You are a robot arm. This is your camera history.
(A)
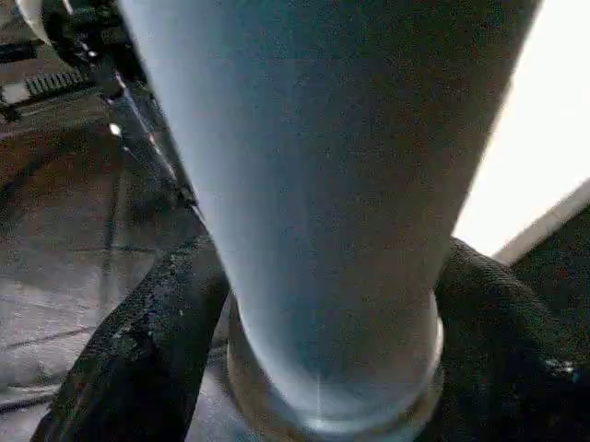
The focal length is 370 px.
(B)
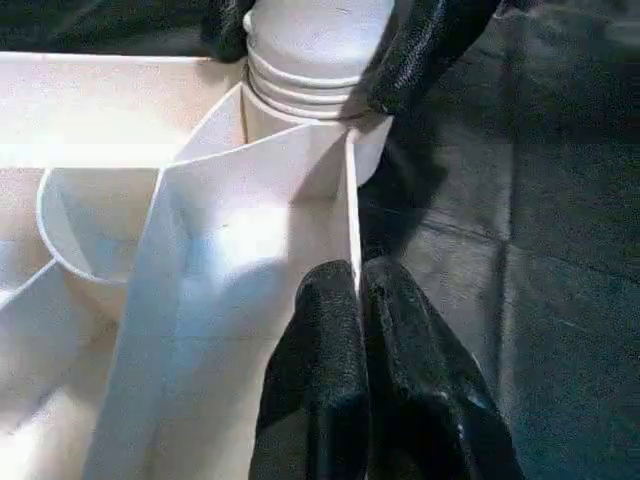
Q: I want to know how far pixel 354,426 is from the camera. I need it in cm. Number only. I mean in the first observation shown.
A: 8.0
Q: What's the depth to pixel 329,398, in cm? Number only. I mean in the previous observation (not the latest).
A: 7.8
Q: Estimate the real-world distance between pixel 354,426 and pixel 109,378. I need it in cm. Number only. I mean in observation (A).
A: 5.3
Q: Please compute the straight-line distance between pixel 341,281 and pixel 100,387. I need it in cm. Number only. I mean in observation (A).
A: 4.1
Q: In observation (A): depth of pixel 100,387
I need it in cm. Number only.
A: 5.5
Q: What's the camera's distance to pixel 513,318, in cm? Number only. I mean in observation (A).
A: 6.7
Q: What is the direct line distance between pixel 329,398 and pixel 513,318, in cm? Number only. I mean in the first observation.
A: 4.0
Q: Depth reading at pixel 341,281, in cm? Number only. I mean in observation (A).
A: 5.8
